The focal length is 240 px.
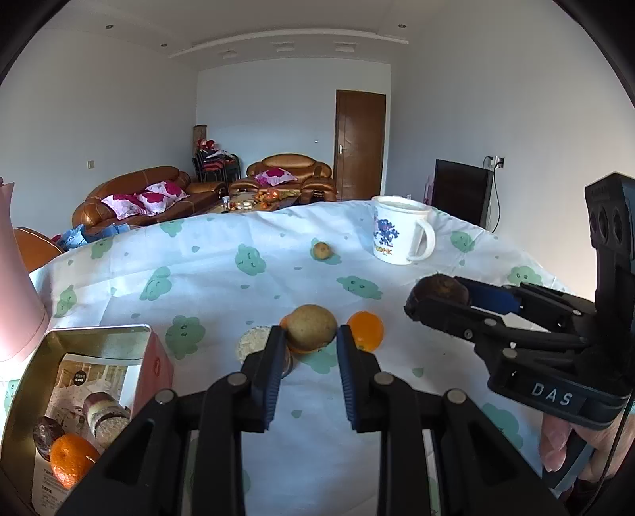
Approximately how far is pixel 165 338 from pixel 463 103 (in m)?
2.321

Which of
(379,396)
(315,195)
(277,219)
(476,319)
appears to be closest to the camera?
(379,396)

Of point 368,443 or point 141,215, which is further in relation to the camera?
point 141,215

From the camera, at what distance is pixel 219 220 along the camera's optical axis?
37.2 centimetres

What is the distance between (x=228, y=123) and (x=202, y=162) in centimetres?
92.3

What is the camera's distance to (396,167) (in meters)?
3.510

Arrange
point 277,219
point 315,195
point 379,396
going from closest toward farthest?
1. point 379,396
2. point 277,219
3. point 315,195

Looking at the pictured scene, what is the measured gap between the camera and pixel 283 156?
361.6cm

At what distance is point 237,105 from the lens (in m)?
3.485

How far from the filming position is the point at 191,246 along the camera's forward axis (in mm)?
343

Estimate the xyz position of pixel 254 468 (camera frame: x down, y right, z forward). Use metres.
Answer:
(0.126, -0.036, 0.114)

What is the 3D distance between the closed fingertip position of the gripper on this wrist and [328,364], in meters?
0.086

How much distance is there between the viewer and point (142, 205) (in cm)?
196.9

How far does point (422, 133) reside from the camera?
2339mm

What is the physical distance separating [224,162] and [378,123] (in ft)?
9.033

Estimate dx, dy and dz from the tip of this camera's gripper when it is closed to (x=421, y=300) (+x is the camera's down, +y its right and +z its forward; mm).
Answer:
(-17, 68, 7)

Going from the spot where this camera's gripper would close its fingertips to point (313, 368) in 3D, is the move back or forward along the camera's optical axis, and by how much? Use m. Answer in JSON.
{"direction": "forward", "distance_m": 0.066}

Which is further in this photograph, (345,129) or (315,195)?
(345,129)

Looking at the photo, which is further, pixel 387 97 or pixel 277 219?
pixel 387 97

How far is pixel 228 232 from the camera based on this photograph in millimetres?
370

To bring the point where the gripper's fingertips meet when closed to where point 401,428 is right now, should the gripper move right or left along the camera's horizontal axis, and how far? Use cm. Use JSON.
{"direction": "right", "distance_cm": 2.6}

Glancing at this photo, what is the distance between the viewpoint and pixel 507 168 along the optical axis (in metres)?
1.013

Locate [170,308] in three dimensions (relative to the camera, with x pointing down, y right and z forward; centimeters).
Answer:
(4.4, -16.9, 25.7)

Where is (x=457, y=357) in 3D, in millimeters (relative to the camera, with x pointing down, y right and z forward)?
(86, 146, 199)

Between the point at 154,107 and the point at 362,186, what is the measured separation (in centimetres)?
380.7

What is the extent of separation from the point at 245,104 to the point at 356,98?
1979 millimetres

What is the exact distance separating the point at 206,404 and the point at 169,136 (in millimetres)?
4263
